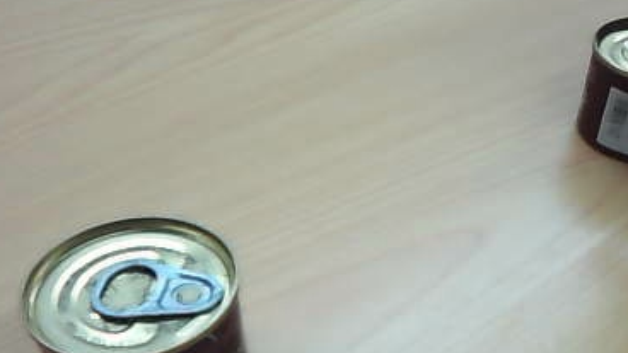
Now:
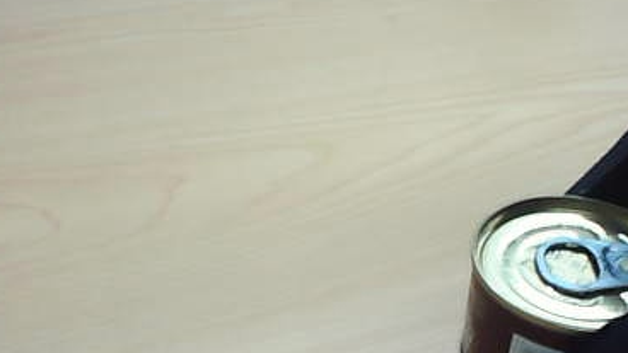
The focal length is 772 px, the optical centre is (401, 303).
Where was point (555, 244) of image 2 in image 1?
moved
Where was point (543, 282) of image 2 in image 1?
moved
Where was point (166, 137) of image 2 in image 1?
out of view
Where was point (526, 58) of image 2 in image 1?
out of view
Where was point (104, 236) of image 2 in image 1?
out of view
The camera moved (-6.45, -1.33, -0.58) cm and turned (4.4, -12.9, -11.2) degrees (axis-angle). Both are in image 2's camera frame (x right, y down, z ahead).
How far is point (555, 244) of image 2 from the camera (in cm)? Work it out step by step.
In image 1: it moved, so can't triangulate
Depth by eye ≈ 20.3 cm
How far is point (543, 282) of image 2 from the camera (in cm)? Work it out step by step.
In image 1: it moved, so can't triangulate
Depth by eye ≈ 19.3 cm
